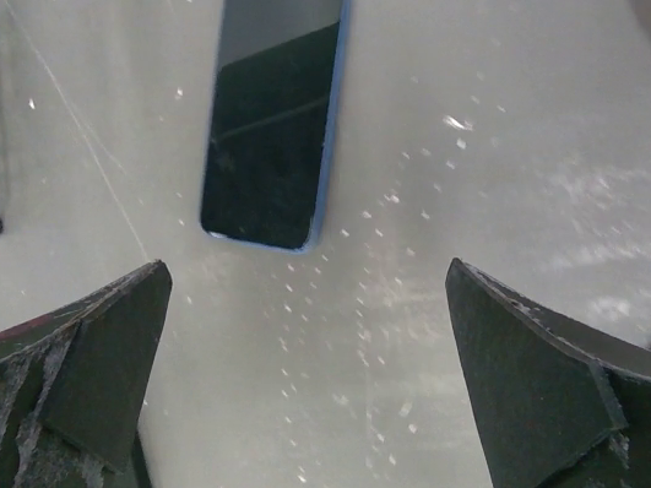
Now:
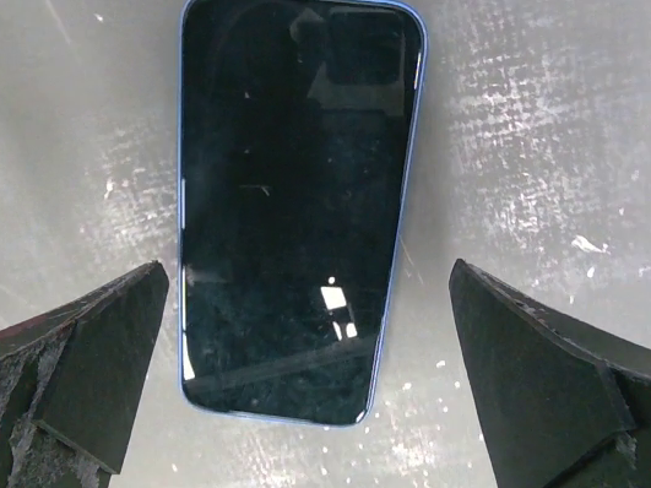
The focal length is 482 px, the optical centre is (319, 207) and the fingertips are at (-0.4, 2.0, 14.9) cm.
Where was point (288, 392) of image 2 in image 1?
[263, 223]
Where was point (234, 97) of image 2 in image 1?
[247, 41]
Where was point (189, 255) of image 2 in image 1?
[214, 130]
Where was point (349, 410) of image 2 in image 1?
[300, 237]
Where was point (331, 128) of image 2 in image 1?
[295, 51]
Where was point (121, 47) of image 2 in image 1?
[197, 15]
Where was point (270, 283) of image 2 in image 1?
[256, 145]
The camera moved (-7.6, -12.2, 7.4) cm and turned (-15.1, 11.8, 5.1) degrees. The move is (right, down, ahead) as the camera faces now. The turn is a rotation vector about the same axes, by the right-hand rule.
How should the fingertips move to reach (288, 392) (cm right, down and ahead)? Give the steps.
In image 1: (263, 223)
Lens distortion: small
With the camera's turn undone = (263, 223) rotated by (15.1, -11.8, -5.1) degrees = (151, 101)
Parallax in y = 101 - 392 = -291 px
Pixels from centre = 101 - 207 = -106 px
Depth = (focal length × move down - pixels from centre × move ahead) / parallax = (482 × (-12.2) - (-106) × 7.4) / (-291) = (-5880.4 - (-784.4)) / (-291) = -5096 / (-291) = 17.5 cm
Right of the camera = (x - centre x) × depth / focal length = (288 - 319) × 17.5 / 482 = -1.1 cm
Down from the camera = (y - centre y) × depth / focal length = (392 - 207) × 17.5 / 482 = 6.7 cm
From the fingertips = (right, down, depth) - fingertips = (-1.1, 6.7, 17.5) - (-0.4, 2.0, 14.9) = (-0.7, 4.7, 2.6) cm
Between the fingers? no
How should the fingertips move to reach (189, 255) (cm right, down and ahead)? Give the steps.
In image 1: (214, 130)
Lens distortion: small
With the camera's turn undone = (214, 130) rotated by (15.1, -11.8, -5.1) degrees = (75, -5)
Parallax in y = -5 - 255 = -260 px
Pixels from centre = -5 - 207 = -212 px
Depth = (focal length × move down - pixels from centre × move ahead) / parallax = (482 × (-12.2) - (-212) × 7.4) / (-260) = (-5880.4 - (-1568.8)) / (-260) = -4311.6 / (-260) = 16.6 cm
Right of the camera = (x - centre x) × depth / focal length = (189 - 319) × 16.6 / 482 = -4.5 cm
Down from the camera = (y - centre y) × depth / focal length = (255 - 207) × 16.6 / 482 = 1.7 cm
From the fingertips = (right, down, depth) - fingertips = (-4.5, 1.7, 16.6) - (-0.4, 2.0, 14.9) = (-4.1, -0.3, 1.7) cm
Between the fingers? maybe
